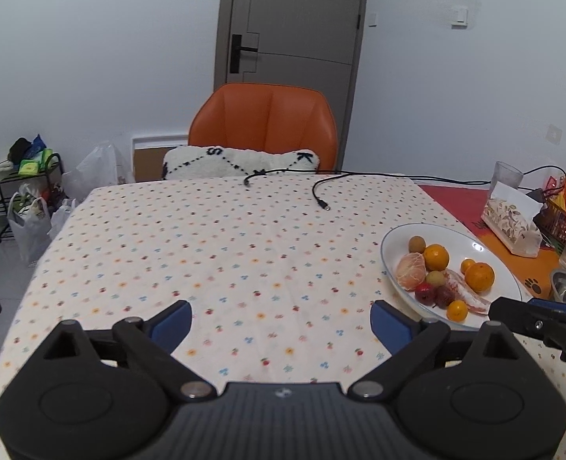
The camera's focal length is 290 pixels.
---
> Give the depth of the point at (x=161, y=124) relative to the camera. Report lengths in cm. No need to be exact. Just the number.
153
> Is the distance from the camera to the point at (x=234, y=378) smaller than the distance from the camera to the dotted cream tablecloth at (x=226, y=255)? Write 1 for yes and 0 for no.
1
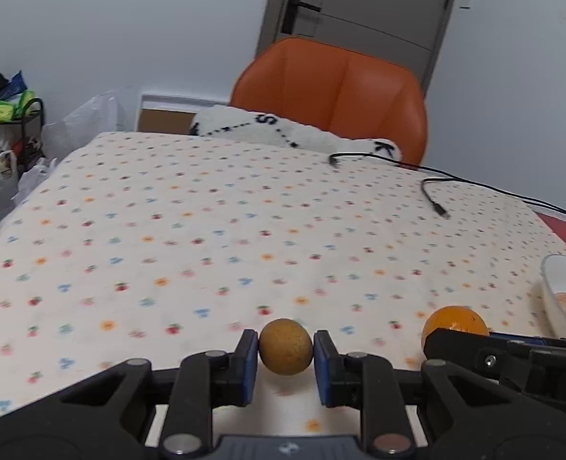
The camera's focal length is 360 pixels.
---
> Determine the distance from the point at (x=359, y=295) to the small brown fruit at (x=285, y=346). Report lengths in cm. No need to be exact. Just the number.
11
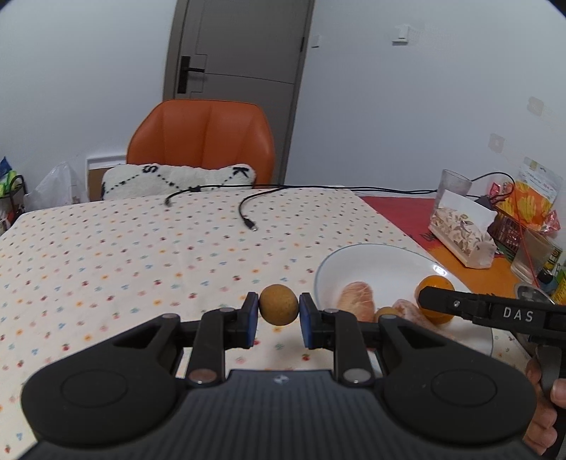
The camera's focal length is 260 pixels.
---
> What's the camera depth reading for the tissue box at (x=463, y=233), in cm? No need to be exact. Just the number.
39
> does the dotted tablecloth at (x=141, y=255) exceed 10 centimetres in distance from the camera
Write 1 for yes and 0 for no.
1
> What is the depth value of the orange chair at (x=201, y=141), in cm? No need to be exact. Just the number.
79
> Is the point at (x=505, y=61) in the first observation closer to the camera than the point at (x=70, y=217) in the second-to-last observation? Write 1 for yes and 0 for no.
0
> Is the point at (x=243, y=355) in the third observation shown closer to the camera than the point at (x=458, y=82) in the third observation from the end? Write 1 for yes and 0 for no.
1
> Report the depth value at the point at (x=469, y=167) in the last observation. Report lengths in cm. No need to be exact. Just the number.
70
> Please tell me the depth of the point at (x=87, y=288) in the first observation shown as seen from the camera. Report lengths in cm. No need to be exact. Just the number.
28
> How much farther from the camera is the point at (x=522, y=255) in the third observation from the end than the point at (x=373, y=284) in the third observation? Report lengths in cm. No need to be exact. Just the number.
14
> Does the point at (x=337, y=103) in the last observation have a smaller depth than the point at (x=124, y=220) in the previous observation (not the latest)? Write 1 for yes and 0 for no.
0
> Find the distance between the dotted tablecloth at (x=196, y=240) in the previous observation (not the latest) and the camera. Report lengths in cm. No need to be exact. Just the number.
26
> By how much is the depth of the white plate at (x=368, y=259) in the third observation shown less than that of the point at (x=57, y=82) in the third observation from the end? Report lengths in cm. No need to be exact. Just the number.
86
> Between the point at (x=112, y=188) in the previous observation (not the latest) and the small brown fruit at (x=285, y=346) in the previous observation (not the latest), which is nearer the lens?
small brown fruit at (x=285, y=346) in the previous observation (not the latest)
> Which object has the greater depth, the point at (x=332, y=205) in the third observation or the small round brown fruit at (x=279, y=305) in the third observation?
point at (x=332, y=205) in the third observation
